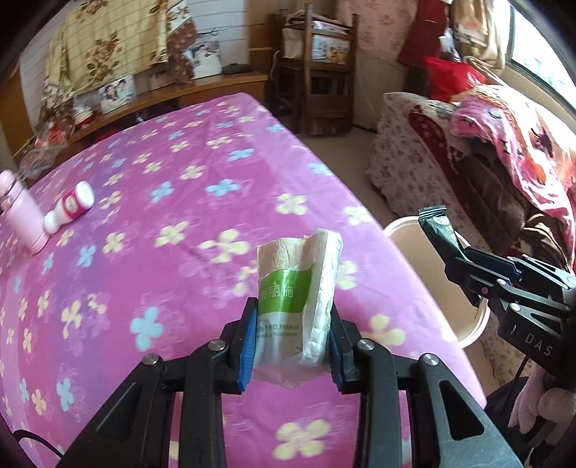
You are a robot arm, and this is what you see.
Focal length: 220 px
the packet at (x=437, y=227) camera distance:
5.3 in
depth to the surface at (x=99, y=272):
7.6 in
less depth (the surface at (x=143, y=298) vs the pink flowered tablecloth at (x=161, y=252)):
the surface at (x=143, y=298)
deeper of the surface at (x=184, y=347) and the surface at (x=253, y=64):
the surface at (x=253, y=64)
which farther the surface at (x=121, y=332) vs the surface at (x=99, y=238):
the surface at (x=99, y=238)
